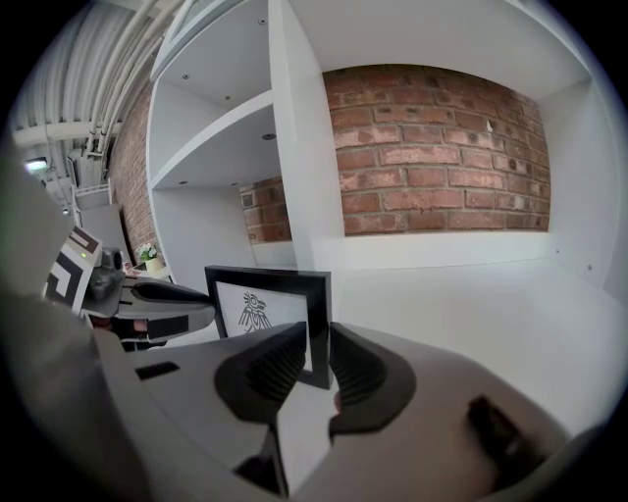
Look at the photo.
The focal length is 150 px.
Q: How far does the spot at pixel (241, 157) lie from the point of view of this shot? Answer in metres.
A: 0.171 m
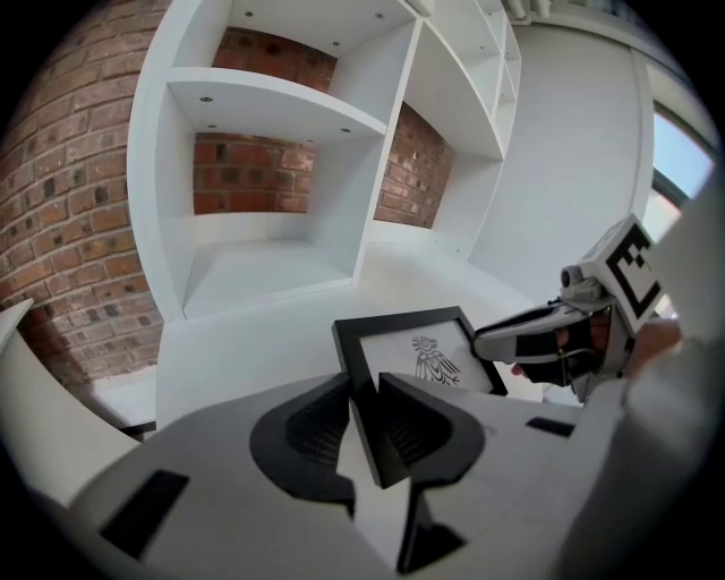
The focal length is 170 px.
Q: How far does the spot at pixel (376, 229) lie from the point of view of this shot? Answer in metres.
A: 0.606 m
